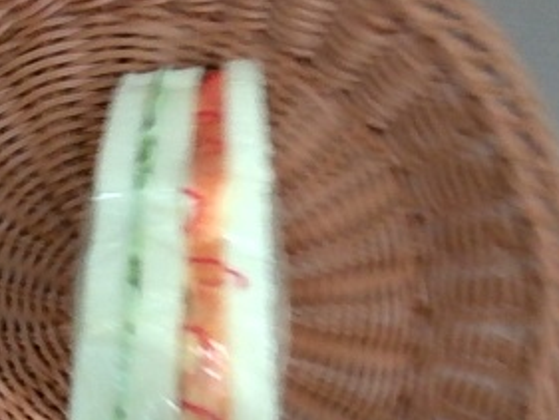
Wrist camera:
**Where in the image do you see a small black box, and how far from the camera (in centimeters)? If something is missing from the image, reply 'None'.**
None

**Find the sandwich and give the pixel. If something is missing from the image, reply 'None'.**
(174, 311)

